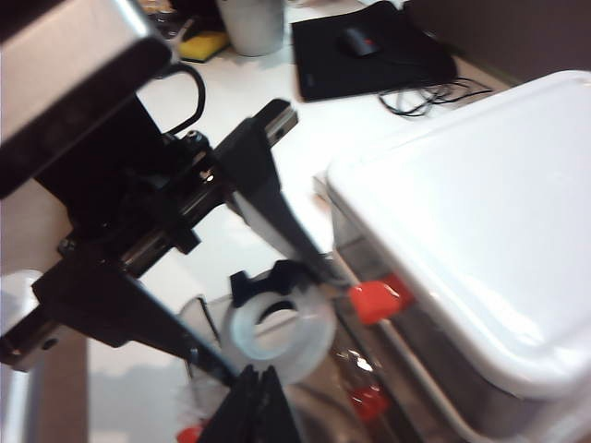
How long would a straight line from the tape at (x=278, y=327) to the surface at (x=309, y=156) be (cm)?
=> 47.3cm
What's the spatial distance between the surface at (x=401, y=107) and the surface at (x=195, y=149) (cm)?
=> 56.5cm
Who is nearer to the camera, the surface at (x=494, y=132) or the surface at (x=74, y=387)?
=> The surface at (x=494, y=132)
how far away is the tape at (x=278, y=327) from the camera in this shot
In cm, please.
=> 17.5cm
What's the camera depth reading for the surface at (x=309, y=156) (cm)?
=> 62.7cm
